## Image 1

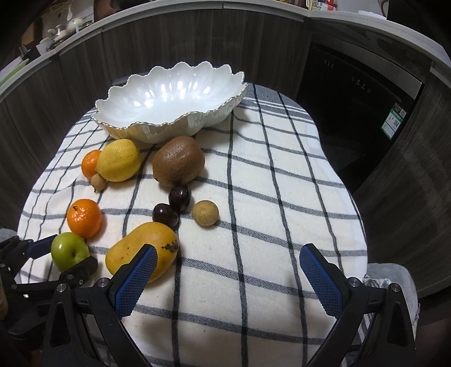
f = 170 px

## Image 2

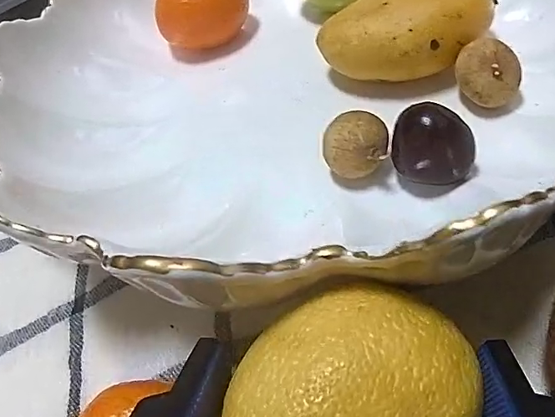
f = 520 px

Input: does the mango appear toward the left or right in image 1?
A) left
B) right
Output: A) left
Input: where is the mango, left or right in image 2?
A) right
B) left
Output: A) right
